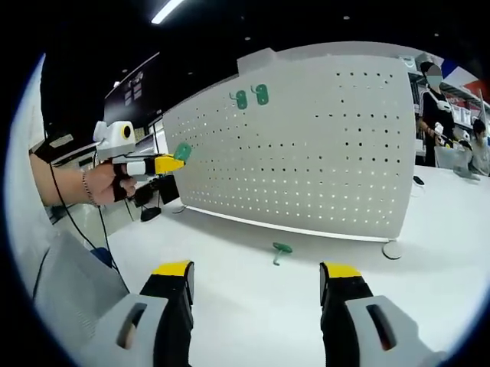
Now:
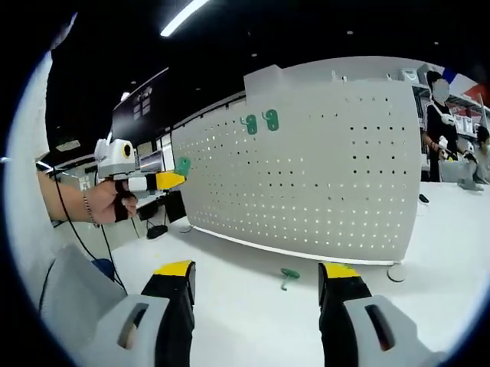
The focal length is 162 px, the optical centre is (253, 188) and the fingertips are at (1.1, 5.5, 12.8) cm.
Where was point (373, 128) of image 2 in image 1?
[365, 101]
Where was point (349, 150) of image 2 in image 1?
[340, 122]
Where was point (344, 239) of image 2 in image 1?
[337, 213]
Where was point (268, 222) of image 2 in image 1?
[259, 196]
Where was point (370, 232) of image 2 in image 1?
[364, 206]
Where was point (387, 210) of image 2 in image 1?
[380, 185]
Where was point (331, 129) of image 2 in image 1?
[321, 102]
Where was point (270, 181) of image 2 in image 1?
[261, 155]
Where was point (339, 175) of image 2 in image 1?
[331, 147]
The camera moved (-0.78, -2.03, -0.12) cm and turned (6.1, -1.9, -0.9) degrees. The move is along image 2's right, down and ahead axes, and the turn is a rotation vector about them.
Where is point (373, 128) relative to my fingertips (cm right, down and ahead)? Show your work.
Match in image 1: (365, 101)
Lens distortion: too large to triangulate
Depth by eye ≈ 21.1 cm
Right of the camera ≈ 20.7 cm
Down from the camera ≈ -10.4 cm
Offset = (right, down, depth) − fingertips = (20.7, -10.4, 21.1) − (1.1, 5.5, 12.8) = (19.6, -15.9, 8.3) cm
Is that point where the fingertips would close? no
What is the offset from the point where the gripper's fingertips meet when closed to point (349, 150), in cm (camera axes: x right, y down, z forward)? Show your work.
Match in image 1: (340, 122)
Lens distortion: too large to triangulate
Depth by eye ≈ 24.8 cm
Right of the camera ≈ 17.0 cm
Down from the camera ≈ -6.8 cm
Offset = (right, down, depth) − fingertips = (17.0, -6.8, 24.8) − (1.1, 5.5, 12.8) = (15.9, -12.3, 12.0) cm
Is that point where the fingertips would close? no
